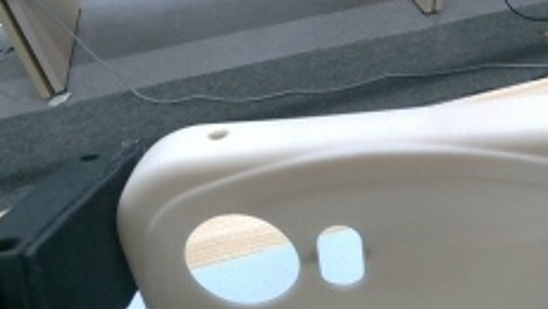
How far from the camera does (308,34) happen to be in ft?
5.536

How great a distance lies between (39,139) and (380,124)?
1.584 m

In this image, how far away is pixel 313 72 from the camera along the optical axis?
60.39 inches

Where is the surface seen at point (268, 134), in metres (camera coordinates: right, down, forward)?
(-0.001, -0.003, 0.079)

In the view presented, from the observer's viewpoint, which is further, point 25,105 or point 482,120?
point 25,105

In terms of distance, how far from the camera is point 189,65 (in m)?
1.665

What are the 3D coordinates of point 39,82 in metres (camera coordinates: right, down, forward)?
(-0.702, -0.221, 1.625)

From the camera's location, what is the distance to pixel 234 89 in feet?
5.024

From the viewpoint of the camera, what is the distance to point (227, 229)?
296mm

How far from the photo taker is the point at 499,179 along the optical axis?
0.241ft

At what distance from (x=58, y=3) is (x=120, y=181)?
6.184 ft

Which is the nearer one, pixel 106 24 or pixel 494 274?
pixel 494 274

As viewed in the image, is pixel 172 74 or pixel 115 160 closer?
pixel 115 160

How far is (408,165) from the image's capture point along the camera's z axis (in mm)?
74

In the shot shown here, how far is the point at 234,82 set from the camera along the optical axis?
155.7cm

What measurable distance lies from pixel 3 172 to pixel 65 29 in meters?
0.585

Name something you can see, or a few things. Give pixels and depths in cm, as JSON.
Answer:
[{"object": "cream soft phone case", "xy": [384, 243], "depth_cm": 8.0}]
